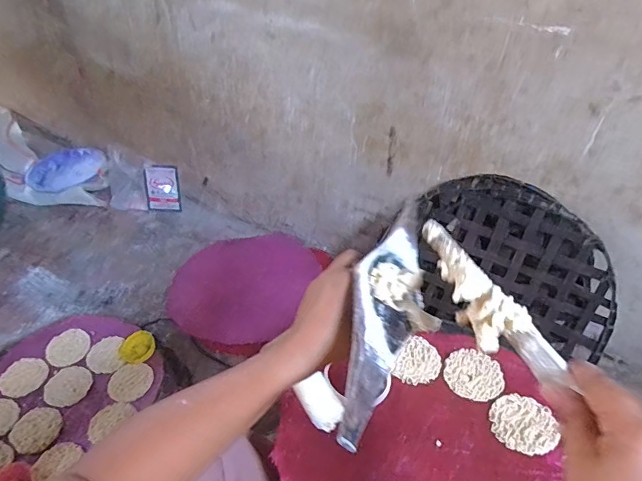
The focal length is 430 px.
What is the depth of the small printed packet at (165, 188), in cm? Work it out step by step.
Edge pixels: (162, 165), (162, 211)
True span: about 12.4 cm
Apparent span = 211 - 165 = 46 px
Distance from the camera = focal length * true span / apparent span = 430 * 12.4 / 46 = 115.9 cm
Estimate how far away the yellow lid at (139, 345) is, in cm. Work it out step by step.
Edge pixels: (119, 348), (156, 348)
True span: about 7.0 cm
Apparent span = 156 - 119 = 37 px
Distance from the camera = focal length * true span / apparent span = 430 * 7.0 / 37 = 81.4 cm
